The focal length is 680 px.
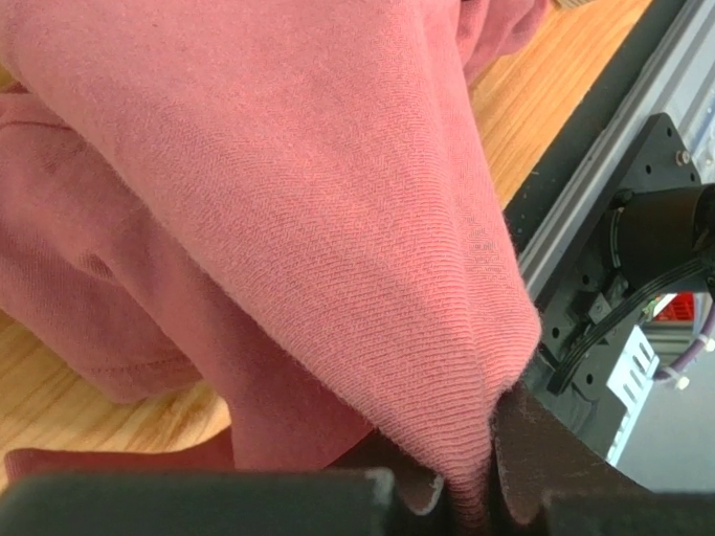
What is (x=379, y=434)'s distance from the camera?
92mm

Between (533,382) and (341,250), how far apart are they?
10.73 inches

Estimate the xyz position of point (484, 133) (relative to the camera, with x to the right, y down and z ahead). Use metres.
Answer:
(0.066, -0.070, 0.349)

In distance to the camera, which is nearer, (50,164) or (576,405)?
(50,164)

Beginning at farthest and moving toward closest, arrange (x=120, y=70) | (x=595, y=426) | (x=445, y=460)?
(x=595, y=426), (x=120, y=70), (x=445, y=460)

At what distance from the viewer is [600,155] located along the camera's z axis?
0.406 metres

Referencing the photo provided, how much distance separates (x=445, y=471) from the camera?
0.261 feet

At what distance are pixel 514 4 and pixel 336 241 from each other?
257 millimetres

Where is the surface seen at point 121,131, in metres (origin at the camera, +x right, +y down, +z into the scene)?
(-0.038, -0.023, 0.121)

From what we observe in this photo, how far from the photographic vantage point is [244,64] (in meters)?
0.132

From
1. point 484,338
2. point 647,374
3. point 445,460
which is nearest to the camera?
point 445,460

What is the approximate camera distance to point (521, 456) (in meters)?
0.081

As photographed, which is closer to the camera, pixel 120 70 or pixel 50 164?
pixel 120 70

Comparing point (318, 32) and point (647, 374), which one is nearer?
point (318, 32)

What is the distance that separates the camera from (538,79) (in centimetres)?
37.5

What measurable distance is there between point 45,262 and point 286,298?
0.129 meters

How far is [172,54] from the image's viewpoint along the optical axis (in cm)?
13.3

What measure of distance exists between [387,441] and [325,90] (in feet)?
0.219

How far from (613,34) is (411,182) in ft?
1.218

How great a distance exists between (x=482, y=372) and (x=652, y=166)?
14.79 inches

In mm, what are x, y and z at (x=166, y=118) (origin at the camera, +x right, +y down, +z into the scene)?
(-31, -25, 120)

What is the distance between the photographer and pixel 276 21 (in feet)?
0.462

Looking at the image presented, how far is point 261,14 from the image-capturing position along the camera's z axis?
143 millimetres
